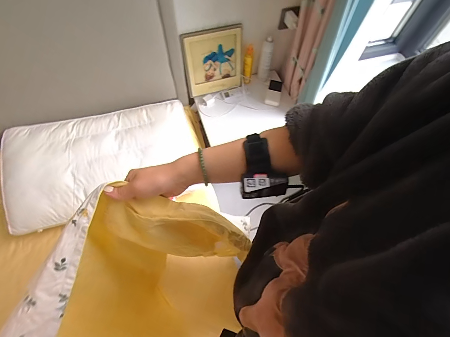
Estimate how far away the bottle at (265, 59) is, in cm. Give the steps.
Edges: (269, 36), (262, 81)
Physical span: about 21.0 cm
Span in the image = sqrt((269 - 262)^2 + (81 - 36)^2) = 46 px
Focal length: about 260 px
Distance = focal length * physical span / span in the image = 260 * 21.0 / 46 = 118.7 cm
